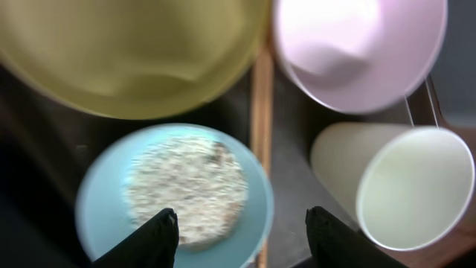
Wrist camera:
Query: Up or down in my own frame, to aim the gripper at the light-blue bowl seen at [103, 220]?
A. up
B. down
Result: B. down
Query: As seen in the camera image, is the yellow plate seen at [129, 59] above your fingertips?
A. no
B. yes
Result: B. yes
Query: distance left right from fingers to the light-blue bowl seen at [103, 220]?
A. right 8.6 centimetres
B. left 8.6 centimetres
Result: B. left 8.6 centimetres
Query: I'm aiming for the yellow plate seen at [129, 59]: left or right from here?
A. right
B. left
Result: B. left
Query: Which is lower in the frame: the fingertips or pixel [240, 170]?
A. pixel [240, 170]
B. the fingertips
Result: B. the fingertips
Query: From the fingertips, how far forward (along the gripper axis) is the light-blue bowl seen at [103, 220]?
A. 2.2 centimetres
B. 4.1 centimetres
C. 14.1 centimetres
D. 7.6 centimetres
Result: B. 4.1 centimetres
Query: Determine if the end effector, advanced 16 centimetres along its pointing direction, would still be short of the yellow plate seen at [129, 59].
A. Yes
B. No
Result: B. No
